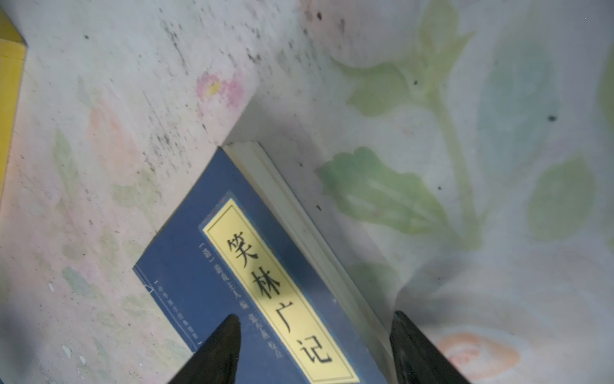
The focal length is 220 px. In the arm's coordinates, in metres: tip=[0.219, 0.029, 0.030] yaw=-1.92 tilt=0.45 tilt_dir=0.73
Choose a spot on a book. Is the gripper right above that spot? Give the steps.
Book: pixel (240, 256)
Going straight down, the gripper lands at: (309, 325)
Offset right in the image ≈ -0.032 m
Offset up in the image ≈ 0.026 m
Image right, in the arm's axes = (cos(yaw), sin(yaw)) = (cos(-1.92), sin(-1.92)) = (-0.342, -0.940)
Image up, in the arm's axes = (-sin(yaw), cos(yaw)) = (0.940, -0.342)
Move = offset right × image right + offset up × image up = -0.032 × (-0.342, -0.940) + 0.026 × (0.940, -0.342) = (0.035, 0.021) m
Goal = tip + move = (0.219, 0.029) + (0.035, 0.021) = (0.254, 0.050) m
Length of the move = √(0.035² + 0.021²) = 0.041 m
Lined up (within 0.02 m)? 0.041 ≥ 0.02, so no
